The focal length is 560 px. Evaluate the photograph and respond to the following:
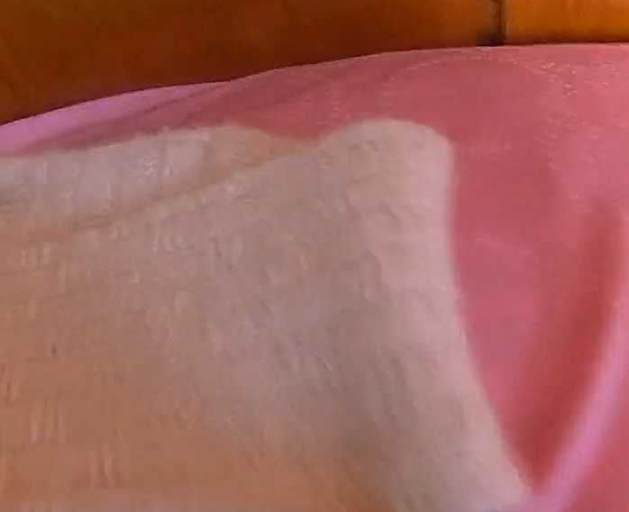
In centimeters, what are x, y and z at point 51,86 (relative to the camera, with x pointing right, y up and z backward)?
(-19.1, 14.2, -38.1)

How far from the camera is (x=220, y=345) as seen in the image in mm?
160

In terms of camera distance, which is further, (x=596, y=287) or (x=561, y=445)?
(x=596, y=287)

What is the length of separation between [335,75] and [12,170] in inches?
7.09

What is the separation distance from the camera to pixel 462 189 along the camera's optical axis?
0.212 m

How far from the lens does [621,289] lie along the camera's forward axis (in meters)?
0.167

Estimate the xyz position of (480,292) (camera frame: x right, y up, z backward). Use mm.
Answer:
(52, -9, -169)

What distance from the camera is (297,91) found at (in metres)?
0.297

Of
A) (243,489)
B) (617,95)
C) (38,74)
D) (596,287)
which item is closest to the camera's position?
(243,489)

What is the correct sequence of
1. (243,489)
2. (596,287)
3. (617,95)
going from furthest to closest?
(617,95) → (596,287) → (243,489)

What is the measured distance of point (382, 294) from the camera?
0.521 ft

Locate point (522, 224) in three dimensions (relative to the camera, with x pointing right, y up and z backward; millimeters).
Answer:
(75, 14, -192)

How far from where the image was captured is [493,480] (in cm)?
12.0

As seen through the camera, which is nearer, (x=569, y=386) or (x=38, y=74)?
(x=569, y=386)

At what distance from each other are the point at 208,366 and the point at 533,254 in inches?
4.49

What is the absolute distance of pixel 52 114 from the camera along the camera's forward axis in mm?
344

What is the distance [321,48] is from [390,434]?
341 mm

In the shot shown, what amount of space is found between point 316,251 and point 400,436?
0.221 feet

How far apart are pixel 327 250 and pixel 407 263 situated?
0.085 feet

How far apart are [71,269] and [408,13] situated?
1.057 ft

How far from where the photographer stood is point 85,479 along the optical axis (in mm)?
129

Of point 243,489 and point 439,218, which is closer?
point 243,489

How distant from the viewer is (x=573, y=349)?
0.151 m
